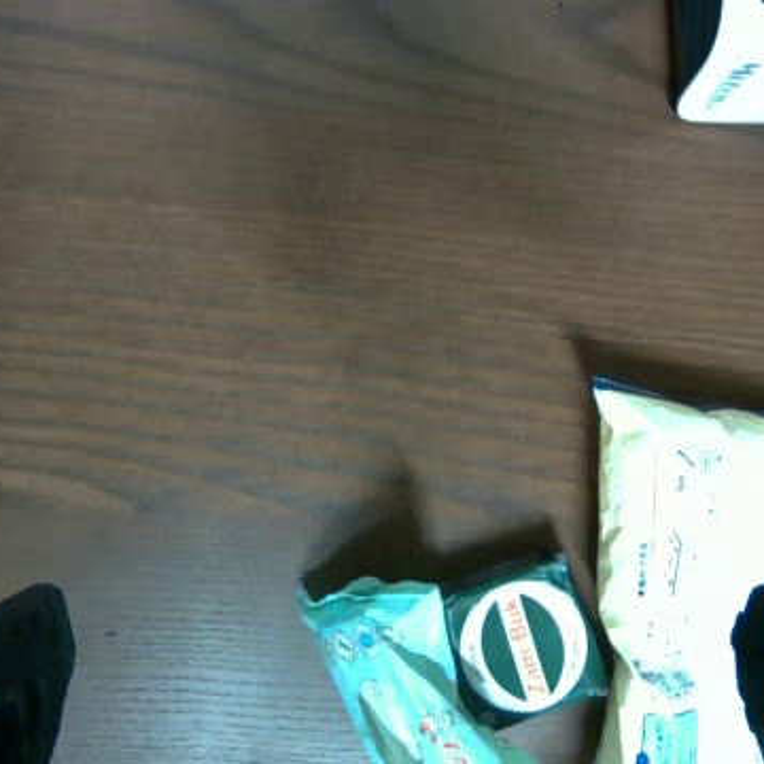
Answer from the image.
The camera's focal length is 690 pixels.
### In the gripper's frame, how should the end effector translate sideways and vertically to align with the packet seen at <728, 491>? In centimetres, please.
Right: 13.4 cm, down: 8.9 cm.

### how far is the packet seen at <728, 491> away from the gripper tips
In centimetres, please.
~22.7 cm.

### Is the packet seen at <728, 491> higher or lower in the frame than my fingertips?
Higher.

